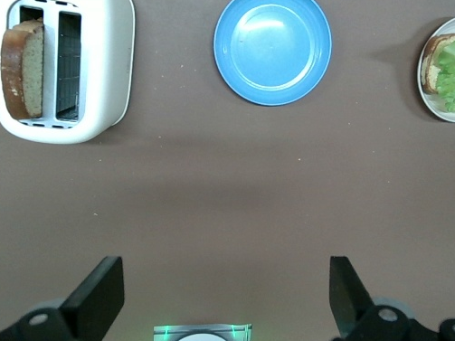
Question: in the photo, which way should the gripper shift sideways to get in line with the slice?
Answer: left

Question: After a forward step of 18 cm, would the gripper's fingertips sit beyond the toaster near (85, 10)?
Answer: no

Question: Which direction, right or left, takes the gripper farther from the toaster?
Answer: right

